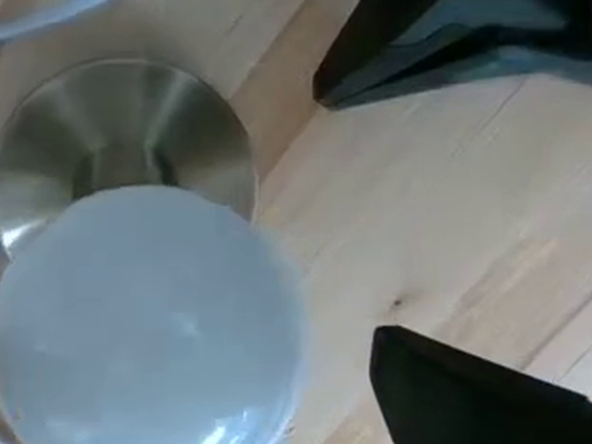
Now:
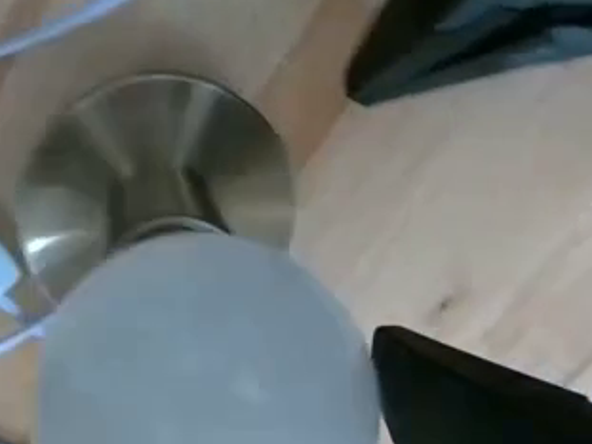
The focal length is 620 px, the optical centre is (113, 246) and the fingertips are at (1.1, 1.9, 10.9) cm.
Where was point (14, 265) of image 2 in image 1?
out of view
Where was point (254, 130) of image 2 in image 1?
[223, 121]
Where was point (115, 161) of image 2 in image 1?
[87, 138]
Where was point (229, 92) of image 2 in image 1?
[202, 82]
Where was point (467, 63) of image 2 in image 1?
[424, 75]
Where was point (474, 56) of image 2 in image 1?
[430, 68]
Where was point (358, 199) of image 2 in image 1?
[321, 198]
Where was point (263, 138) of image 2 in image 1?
[232, 130]
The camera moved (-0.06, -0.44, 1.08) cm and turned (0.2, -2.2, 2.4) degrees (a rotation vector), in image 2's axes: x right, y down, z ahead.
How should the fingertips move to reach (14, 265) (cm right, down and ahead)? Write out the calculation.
Same point in image 1: out of view, so can't triangulate
Depth ≈ 23.0 cm
Right of the camera = (x - centre x) * depth / focal length = (14 - 113) * 23.0 / 620 = -3.7 cm
Down from the camera = (y - centre y) * depth / focal length = (265 - 246) * 23.0 / 620 = 0.7 cm
From the fingertips = (right, down, depth) - fingertips = (-3.7, 0.7, 23.0) - (1.1, 1.9, 10.9) = (-4.8, -1.2, 12.1) cm
Between the fingers? no
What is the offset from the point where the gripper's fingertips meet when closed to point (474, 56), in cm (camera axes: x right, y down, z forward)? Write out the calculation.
Same point in image 1: (430, 68)
Lens distortion: small, but the point shifts too little to triangulate reliably
Depth ≈ 15.4 cm
Right of the camera ≈ 9.1 cm
Down from the camera ≈ -4.8 cm
From the fingertips = (right, down, depth) - fingertips = (9.1, -4.8, 15.4) - (1.1, 1.9, 10.9) = (8.0, -6.7, 4.5) cm
Between the fingers? no
